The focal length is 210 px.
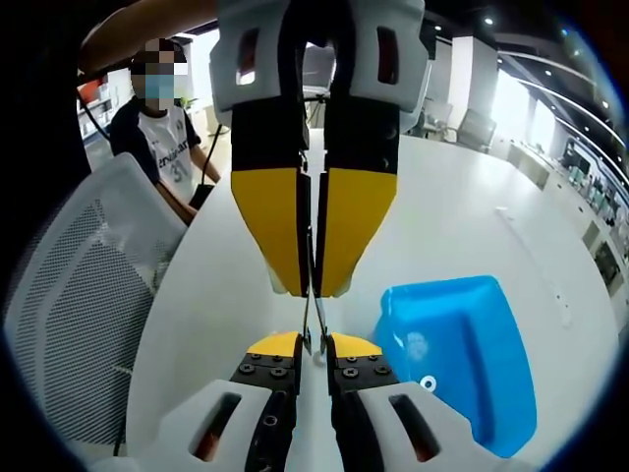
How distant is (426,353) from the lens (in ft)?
0.466

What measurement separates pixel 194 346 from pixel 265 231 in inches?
6.34

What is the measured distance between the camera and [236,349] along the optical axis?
0.150 m

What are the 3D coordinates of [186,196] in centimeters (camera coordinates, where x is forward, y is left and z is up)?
(69.6, 51.5, 17.5)

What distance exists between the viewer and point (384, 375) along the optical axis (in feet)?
0.213

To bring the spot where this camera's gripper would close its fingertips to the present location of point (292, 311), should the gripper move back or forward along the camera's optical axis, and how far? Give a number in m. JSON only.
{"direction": "forward", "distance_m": 0.055}

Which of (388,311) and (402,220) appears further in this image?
(402,220)

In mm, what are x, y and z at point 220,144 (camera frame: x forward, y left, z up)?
(2909, 1577, 1586)

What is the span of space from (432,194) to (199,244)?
39.0cm

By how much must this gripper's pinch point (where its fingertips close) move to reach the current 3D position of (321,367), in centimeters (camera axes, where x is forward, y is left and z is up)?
(1.8, 0.0, -3.9)

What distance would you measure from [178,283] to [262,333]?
0.119 m

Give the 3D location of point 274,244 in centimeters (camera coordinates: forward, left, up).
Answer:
(6.5, 1.3, -0.1)

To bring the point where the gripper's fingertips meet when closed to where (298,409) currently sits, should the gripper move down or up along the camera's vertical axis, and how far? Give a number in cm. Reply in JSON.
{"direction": "down", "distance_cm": 6.4}

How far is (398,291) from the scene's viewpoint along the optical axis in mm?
134

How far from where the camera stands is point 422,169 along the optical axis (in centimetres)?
41.4

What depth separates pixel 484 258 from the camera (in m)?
0.221

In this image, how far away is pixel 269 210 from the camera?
0.198 feet

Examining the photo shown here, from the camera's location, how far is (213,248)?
0.237 meters

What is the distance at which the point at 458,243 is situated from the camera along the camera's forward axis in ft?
0.796

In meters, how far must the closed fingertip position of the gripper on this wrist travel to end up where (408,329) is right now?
0.086

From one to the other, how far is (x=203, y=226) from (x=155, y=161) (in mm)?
455

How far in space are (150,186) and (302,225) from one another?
27.5cm

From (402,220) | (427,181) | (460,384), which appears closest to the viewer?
(460,384)

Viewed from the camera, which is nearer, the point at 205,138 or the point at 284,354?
the point at 284,354

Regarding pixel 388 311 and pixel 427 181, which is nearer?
pixel 388 311

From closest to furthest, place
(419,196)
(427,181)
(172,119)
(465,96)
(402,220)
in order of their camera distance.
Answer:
(402,220) < (419,196) < (427,181) < (172,119) < (465,96)

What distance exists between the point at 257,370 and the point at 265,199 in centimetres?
6.3
